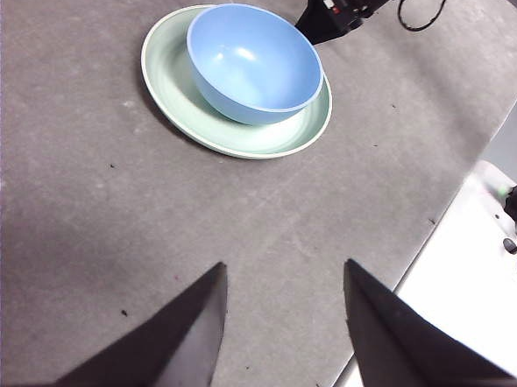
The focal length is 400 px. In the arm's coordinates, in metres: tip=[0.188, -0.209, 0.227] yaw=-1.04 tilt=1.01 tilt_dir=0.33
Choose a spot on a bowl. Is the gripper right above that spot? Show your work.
Bowl: at (255, 62)
Spot straight below the gripper: (199, 381)
Offset right in the picture ≈ 0.018 m
Offset up in the picture ≈ 0.317 m
Picture right, in the arm's axes = (cos(yaw), sin(yaw)) = (cos(-1.04), sin(-1.04)) = (0.506, -0.862)
Picture up, in the arm's axes = (-sin(yaw), cos(yaw)) = (0.862, 0.506)
Move = offset right * picture right + offset up * picture up = 0.018 * (0.506, -0.862) + 0.317 * (0.862, 0.506) = (0.282, 0.145) m
Goal = tip + move = (0.188, -0.209) + (0.282, 0.145) = (0.470, -0.064) m
Distance to move = sqrt(0.282^2 + 0.145^2) = 0.317 m
Lined up (within 0.02 m)? 0.317 >= 0.02, so no
